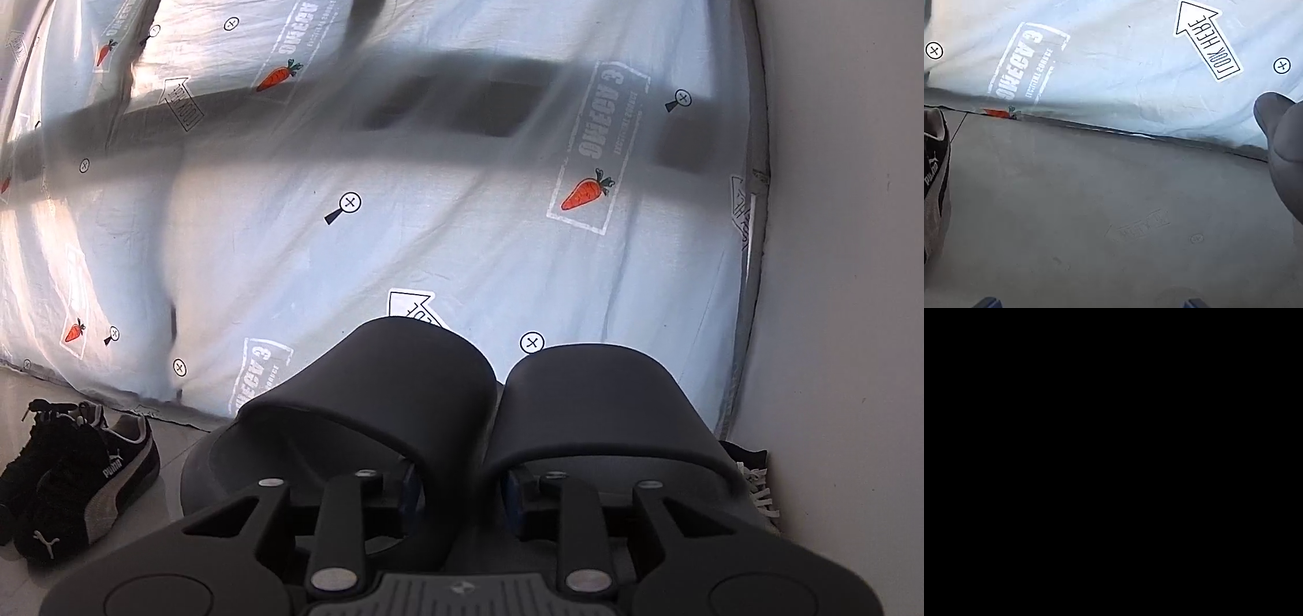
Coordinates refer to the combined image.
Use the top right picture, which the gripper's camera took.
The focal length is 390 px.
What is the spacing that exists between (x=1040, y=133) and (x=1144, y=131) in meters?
0.17

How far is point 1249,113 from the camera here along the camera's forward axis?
63.8cm

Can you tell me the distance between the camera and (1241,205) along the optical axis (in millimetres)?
563

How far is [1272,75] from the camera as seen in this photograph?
0.59 metres

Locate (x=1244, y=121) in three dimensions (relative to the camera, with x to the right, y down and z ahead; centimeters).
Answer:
(22.8, -6.1, 65.3)

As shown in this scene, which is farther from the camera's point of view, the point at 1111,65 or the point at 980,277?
the point at 1111,65

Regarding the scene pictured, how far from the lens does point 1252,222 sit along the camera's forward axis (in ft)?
1.75

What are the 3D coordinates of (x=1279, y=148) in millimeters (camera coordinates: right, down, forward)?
(110, -6, 242)

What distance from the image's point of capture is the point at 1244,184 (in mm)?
616

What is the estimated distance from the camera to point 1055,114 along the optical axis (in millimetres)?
622

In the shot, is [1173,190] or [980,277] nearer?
[980,277]

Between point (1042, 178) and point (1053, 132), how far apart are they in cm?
11.5

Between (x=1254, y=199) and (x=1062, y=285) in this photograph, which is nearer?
(x=1062, y=285)

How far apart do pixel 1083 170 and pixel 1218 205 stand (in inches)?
7.85

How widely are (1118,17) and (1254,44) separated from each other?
0.21 meters

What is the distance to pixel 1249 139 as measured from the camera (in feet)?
2.24

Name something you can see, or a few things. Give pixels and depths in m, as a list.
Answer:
- floor (1087, 212): 0.467 m

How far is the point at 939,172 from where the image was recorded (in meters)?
0.38
